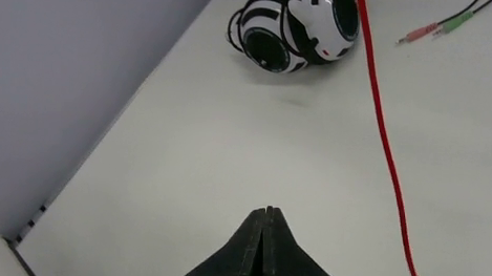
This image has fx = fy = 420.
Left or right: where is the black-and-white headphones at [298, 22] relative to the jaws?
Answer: right
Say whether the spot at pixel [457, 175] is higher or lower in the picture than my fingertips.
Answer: higher
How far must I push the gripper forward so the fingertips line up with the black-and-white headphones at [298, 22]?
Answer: 13 in
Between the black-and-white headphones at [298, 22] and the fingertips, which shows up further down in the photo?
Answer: the fingertips
